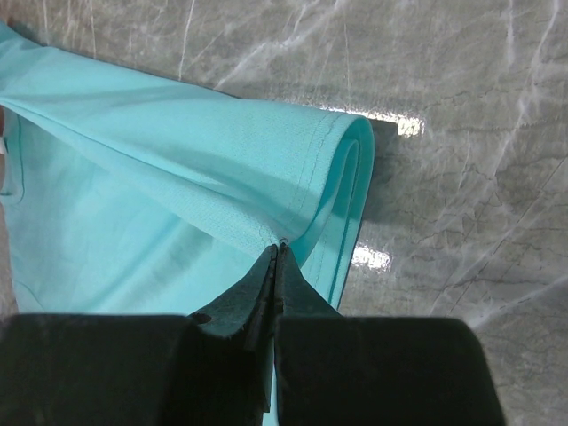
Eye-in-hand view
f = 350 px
Guess how far the spot at x=299, y=120 is from the lens.
169 millimeters
How far are the spot at x=98, y=56 and the spot at x=548, y=125 from each other?
365 millimeters
Along the viewing direction, how far away is the spot at x=488, y=21?
145 millimeters
Give me the range from the camera to the spot at x=245, y=70.
226 millimeters
Which of the spot at x=189, y=50 and the spot at x=548, y=125 is at the greater distance from the camera?
the spot at x=189, y=50
Give me the depth of the spot at x=554, y=106.
136 millimeters
